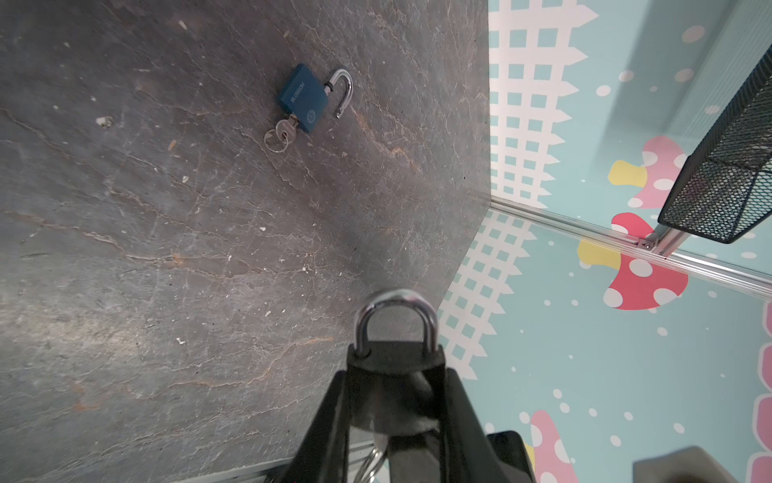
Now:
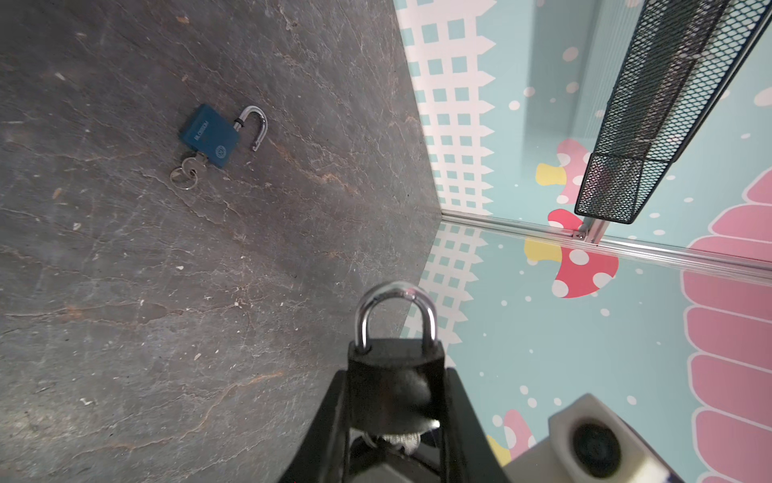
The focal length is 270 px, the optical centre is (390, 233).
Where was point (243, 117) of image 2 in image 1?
[333, 81]
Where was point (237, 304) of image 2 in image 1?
[304, 269]
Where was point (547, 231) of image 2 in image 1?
[607, 235]
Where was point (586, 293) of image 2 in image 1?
[643, 308]
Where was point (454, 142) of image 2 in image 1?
[521, 125]
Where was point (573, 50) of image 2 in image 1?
[698, 30]
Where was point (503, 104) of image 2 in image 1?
[590, 88]
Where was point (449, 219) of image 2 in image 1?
[498, 207]
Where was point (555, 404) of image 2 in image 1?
[590, 414]
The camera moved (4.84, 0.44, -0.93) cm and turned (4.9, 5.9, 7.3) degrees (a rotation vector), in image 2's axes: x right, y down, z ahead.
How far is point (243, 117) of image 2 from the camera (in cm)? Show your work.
Match in image 1: (333, 81)
Lens distortion: small, but non-square pixels can throw off triangulation
Depth: about 25.6 cm
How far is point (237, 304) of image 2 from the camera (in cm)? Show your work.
Match in image 1: (304, 269)
Lens distortion: small
With the camera's turn undone = (304, 269) rotated by (-4.9, -5.9, -7.3) degrees = (278, 308)
Shift in x = 278 - 237 = 41 px
Pixels from centre = 278 - 390 = -112 px
Depth = (focal length * move right - pixels from centre * move ahead) / shift = (270 * 4.84 - (-112) * (-0.93)) / 41 = (1306.8 - 104.16) / 41 = 1202.64 / 41 = 29.3 cm
